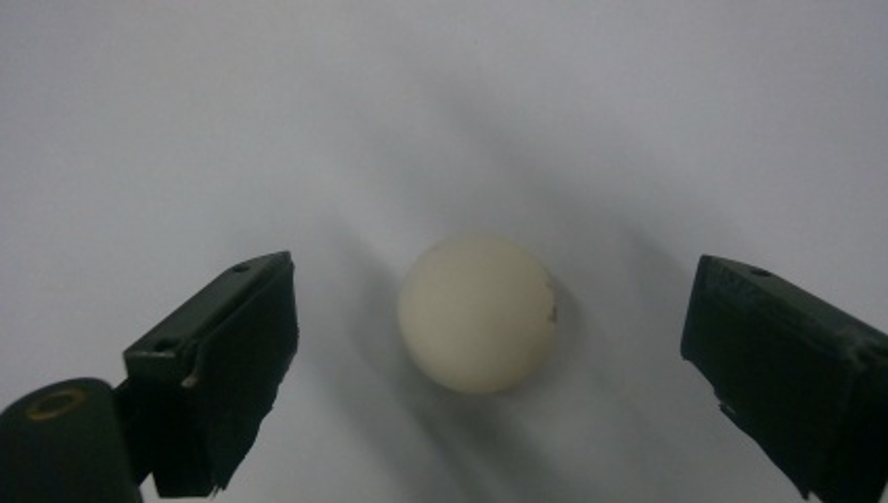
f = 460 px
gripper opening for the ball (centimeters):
3.9
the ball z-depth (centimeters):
10.4
